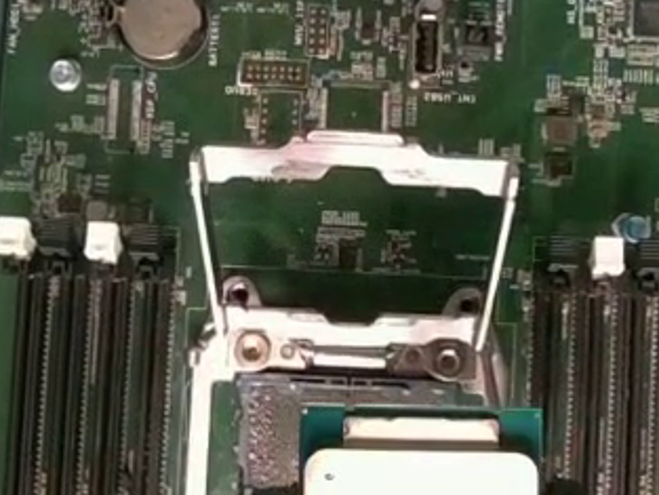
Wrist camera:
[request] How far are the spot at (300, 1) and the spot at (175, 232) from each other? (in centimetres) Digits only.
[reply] 6.5
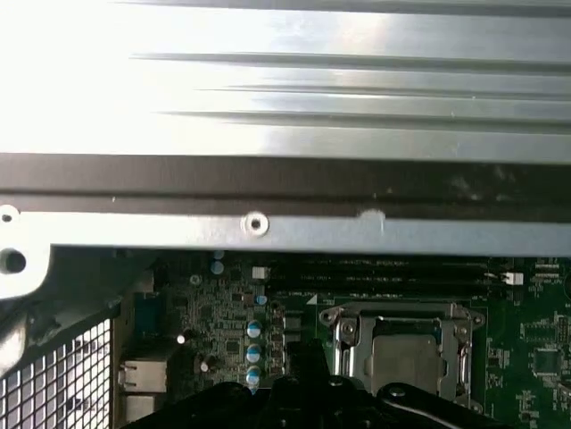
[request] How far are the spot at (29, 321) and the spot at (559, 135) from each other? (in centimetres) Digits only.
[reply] 31.0
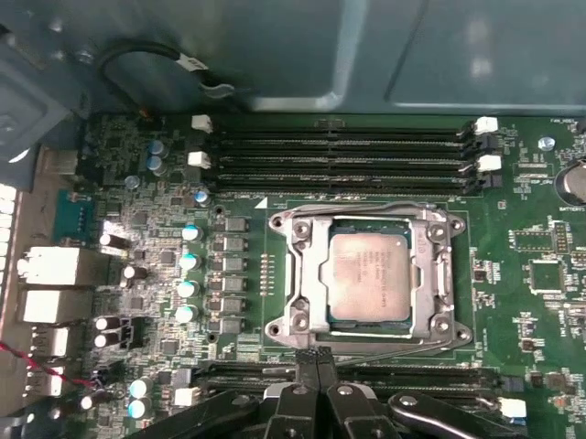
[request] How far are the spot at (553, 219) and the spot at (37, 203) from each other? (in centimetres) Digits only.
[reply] 26.2
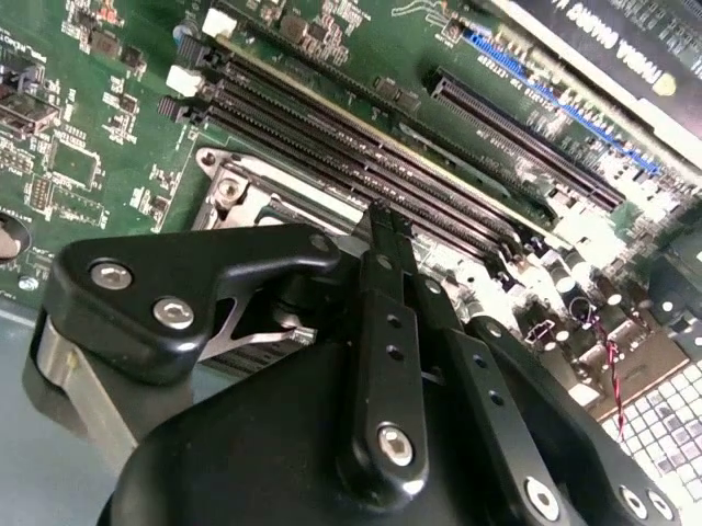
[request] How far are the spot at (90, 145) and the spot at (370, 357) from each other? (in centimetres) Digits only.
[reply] 14.9
